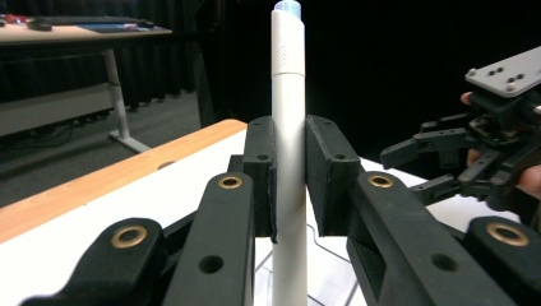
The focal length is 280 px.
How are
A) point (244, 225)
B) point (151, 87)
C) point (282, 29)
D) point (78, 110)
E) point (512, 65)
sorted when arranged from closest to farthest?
1. point (244, 225)
2. point (282, 29)
3. point (512, 65)
4. point (78, 110)
5. point (151, 87)

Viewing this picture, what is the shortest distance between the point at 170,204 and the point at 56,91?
1.857 metres

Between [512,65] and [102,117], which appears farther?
[102,117]

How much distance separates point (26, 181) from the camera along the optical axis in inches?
58.96

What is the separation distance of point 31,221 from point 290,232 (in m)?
0.417

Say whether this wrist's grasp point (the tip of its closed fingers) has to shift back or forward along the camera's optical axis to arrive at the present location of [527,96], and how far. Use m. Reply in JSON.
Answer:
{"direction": "forward", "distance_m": 0.122}

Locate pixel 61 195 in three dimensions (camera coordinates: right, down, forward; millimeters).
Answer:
(-311, 64, 410)

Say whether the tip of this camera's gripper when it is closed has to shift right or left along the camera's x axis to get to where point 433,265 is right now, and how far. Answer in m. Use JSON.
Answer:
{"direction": "right", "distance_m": 0.020}

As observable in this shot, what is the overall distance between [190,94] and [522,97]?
2880mm

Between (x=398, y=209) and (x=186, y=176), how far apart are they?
42.1 cm

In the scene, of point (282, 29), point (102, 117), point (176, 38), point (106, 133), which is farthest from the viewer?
point (102, 117)

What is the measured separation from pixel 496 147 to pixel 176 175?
41.7cm

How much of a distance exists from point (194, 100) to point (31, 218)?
2490 mm

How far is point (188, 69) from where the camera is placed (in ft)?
9.213

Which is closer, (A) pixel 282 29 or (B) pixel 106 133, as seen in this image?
(A) pixel 282 29

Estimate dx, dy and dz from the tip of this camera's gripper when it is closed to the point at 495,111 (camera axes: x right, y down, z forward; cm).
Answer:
(19.3, -3.9, 13.5)

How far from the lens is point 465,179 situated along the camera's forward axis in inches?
9.49

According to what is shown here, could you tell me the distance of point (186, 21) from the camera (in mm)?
2630

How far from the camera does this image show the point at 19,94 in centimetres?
161.0

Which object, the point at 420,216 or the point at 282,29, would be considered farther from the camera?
the point at 282,29

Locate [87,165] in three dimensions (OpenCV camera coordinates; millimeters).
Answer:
(-1108, 73, 1665)

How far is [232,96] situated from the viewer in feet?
3.963

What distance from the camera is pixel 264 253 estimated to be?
32.8 centimetres

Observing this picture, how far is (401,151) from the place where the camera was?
0.305m

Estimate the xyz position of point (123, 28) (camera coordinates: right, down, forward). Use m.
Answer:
(-0.698, -0.591, 1.304)

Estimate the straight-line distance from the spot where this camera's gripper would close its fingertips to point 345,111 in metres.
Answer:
0.794

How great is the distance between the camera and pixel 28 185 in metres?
1.471
